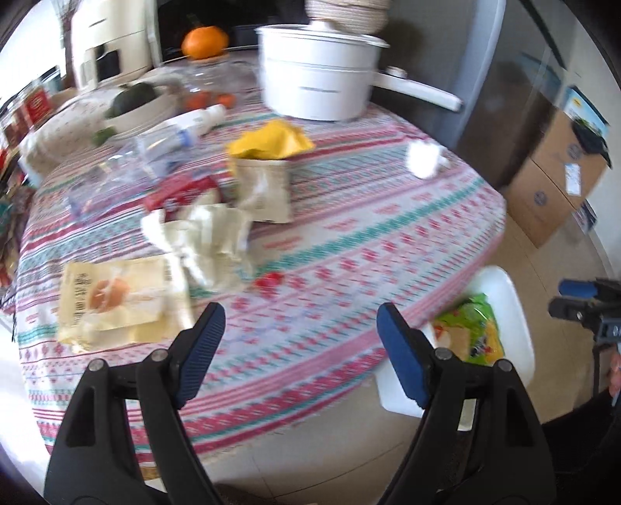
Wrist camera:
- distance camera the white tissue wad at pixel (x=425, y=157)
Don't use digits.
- Three hundred ten millimetres
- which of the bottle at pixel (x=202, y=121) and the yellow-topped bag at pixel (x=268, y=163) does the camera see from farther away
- The bottle
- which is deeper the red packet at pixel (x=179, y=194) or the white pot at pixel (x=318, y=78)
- The white pot
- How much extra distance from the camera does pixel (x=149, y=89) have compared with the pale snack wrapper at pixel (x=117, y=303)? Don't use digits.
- One hundred forty-six millimetres
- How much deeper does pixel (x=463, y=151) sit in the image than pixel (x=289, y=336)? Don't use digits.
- Two hundred ninety-three millimetres
